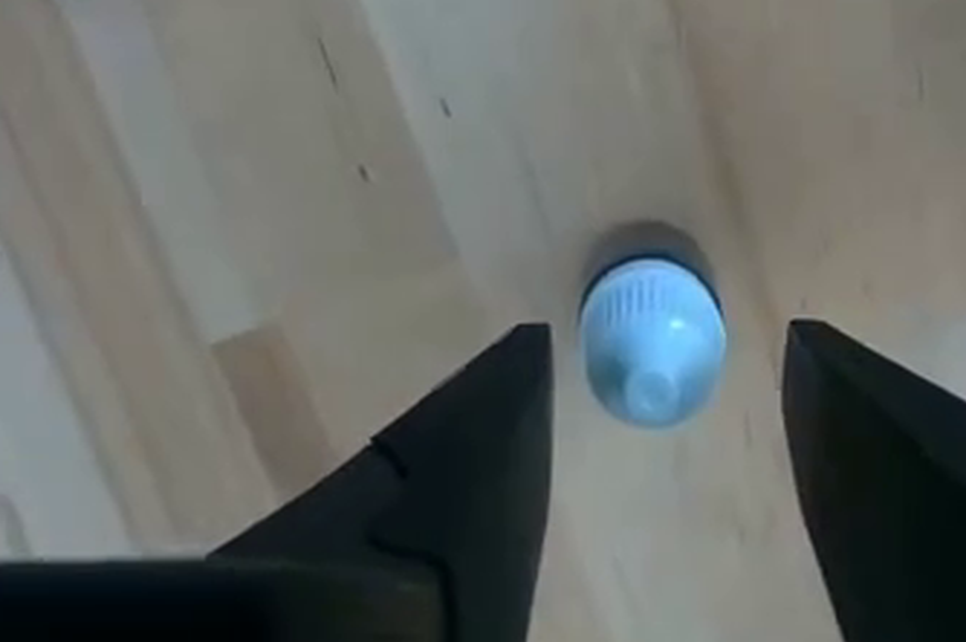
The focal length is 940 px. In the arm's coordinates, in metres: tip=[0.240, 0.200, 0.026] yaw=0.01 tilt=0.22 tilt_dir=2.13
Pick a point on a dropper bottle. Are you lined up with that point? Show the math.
Dropper bottle: pixel (649, 334)
Where the gripper would land: (686, 373)
Gap right in the image ≈ -0.004 m
Gap up in the image ≈ 0.006 m
Image right, in the arm's axes = (cos(yaw), sin(yaw)) = (cos(0.01), sin(0.01)) = (1.000, 0.010)
Image up, in the arm's axes = (-sin(yaw), cos(yaw)) = (-0.010, 1.000)
Move = gap right × image right + gap up × image up = -0.004 × (1.000, 0.010) + 0.006 × (-0.010, 1.000) = (-0.004, 0.006) m
Goal = tip + move = (0.240, 0.200) + (-0.004, 0.006) = (0.236, 0.206) m
Length of the move = √((-0.004)² + 0.006²) = 0.007 m
Lined up (within 0.02 m)? 0.007 < 0.02, so yes
